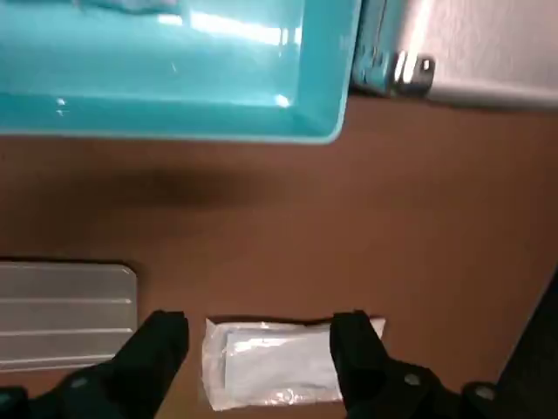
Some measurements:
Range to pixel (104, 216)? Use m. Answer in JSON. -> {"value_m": 0.337}
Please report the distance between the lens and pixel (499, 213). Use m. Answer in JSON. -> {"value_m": 0.430}
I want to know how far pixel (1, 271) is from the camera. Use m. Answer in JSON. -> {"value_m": 0.340}
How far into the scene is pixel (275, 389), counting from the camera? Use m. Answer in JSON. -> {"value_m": 0.446}
